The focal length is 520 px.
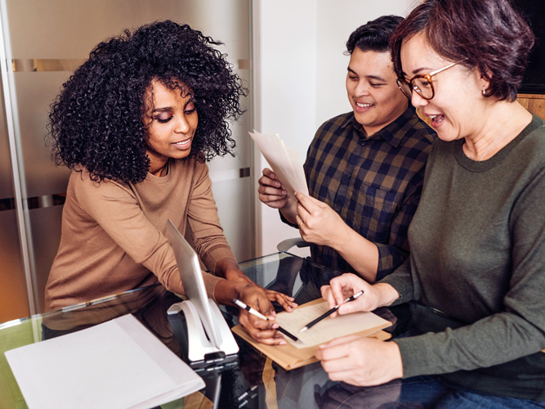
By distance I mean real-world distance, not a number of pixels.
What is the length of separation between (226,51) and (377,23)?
136 cm

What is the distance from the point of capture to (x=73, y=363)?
39.3 inches

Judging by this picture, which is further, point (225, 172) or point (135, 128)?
point (225, 172)

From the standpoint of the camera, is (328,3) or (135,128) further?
(328,3)

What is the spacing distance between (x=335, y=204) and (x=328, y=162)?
17 cm

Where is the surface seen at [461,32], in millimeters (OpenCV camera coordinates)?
(381, -347, 1049)

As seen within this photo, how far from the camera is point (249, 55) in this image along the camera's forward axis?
2913 millimetres

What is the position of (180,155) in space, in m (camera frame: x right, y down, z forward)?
(-0.27, -0.15, 1.52)

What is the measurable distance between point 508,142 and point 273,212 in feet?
6.83

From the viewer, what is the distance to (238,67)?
114 inches

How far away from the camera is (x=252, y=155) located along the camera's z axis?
3.08 meters

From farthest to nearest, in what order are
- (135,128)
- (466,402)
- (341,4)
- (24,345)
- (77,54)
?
(341,4) > (77,54) > (135,128) > (24,345) > (466,402)

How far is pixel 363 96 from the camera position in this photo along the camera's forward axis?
1.66 m

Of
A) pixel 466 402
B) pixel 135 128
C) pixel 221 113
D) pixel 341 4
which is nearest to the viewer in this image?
pixel 466 402

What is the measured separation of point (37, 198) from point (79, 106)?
1.07m

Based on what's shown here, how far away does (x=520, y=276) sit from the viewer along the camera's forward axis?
100 cm

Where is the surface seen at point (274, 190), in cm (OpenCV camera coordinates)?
(1, -5, 182)

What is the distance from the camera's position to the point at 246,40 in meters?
2.88

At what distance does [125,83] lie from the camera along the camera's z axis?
1.45 metres

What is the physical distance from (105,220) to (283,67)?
182 cm

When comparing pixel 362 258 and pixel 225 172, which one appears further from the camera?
pixel 225 172

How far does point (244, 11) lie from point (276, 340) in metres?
2.22

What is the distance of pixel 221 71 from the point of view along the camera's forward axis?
167cm
